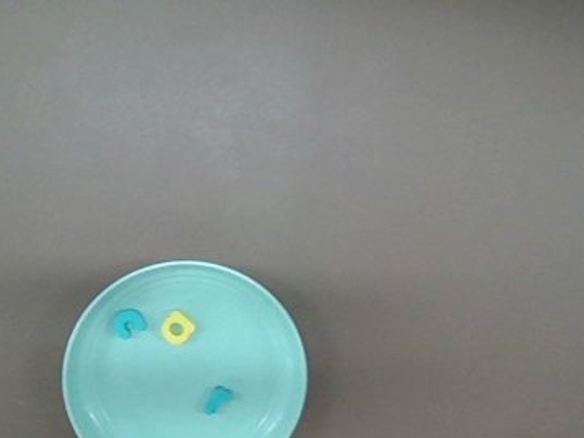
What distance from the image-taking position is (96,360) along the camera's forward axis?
51.0 cm

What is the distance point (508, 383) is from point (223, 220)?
0.295 meters

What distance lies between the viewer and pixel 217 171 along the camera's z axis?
525mm

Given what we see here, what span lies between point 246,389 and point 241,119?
228 millimetres

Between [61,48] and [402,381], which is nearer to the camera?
[61,48]

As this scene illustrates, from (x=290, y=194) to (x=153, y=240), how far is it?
0.395 feet

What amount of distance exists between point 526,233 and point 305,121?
219 millimetres

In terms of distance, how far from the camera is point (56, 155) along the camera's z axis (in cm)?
50.6

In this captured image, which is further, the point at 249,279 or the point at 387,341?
the point at 387,341

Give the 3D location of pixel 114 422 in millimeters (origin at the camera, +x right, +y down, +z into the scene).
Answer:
(-150, 171, 514)

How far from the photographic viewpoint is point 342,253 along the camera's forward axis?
0.542m

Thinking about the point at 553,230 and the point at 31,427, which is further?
the point at 553,230

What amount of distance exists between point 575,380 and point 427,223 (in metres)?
0.203

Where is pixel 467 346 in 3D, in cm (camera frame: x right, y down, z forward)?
(15.6, 11.3, 56.2)

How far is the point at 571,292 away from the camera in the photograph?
0.572m

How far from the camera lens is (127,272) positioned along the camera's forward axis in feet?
1.704

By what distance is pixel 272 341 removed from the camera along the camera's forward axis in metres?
0.528

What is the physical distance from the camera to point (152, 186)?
51.8 cm

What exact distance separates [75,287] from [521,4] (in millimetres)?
444

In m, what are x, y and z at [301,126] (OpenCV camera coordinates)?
(0.007, -0.077, 0.532)

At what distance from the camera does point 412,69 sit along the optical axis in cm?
54.2
